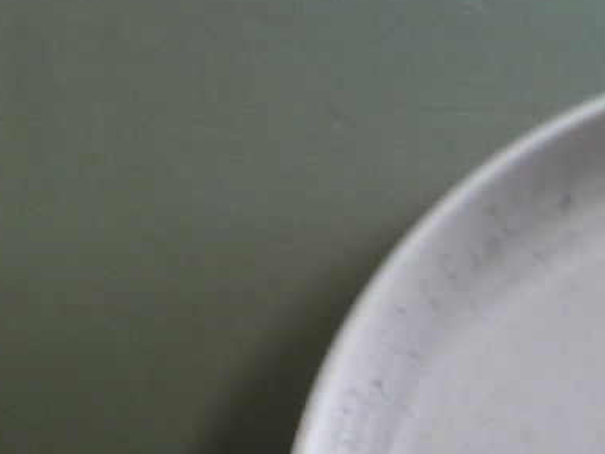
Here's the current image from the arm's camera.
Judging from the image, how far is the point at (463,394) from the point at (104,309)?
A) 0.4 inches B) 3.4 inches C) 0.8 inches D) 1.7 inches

B

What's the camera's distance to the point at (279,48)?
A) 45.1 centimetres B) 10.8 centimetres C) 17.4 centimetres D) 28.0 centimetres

C

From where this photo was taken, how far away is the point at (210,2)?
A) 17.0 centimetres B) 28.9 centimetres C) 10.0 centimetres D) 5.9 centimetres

A

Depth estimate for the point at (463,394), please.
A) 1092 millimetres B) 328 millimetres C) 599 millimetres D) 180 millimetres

D

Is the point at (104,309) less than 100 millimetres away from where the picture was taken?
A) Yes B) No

B

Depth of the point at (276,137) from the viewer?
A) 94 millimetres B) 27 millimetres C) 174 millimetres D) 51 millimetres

C

